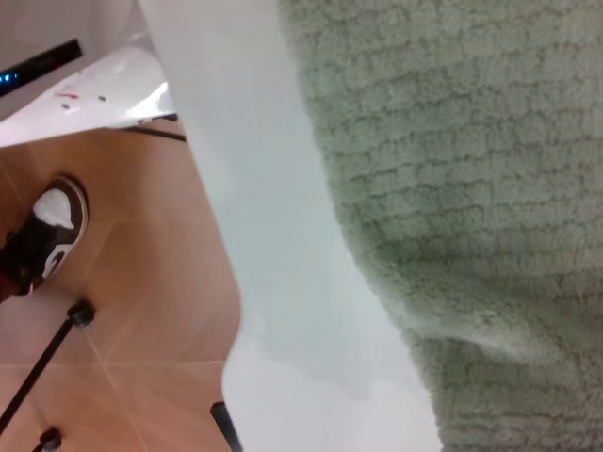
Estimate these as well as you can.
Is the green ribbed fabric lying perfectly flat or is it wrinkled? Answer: Wrinkled, with a raised fold
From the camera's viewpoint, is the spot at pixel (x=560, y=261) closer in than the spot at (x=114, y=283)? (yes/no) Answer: Yes.
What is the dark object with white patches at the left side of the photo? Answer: It is a shoe.
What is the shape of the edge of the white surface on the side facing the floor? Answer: The edge is curved and wavy.
